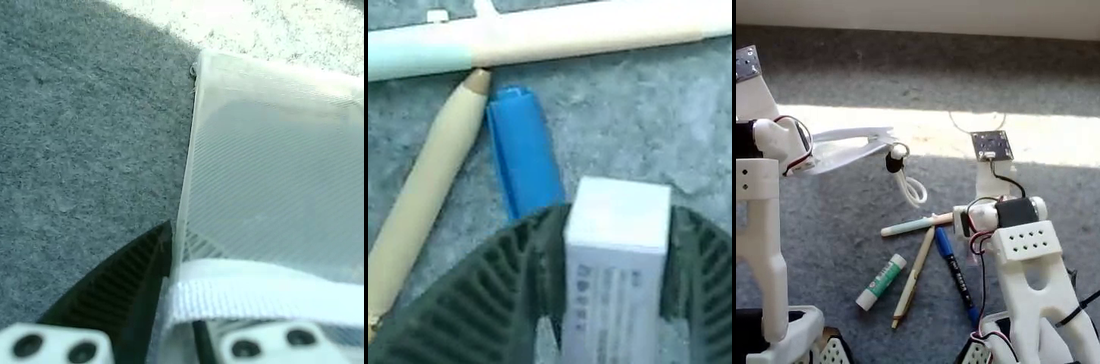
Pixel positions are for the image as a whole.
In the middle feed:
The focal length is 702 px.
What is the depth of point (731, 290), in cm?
10.6
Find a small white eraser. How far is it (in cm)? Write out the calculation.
Location: (610, 329)
Endpoints: (561, 321), (658, 330)
Size in pixels = √((658 - 561)² + (330 - 321)²) = 97 px
Real size ≈ 1.6 cm
Depth = focal length · real size / size in pixels = 702 · 1.6 / 97 = 11.6 cm
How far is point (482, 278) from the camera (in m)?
0.105
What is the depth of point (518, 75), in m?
0.178
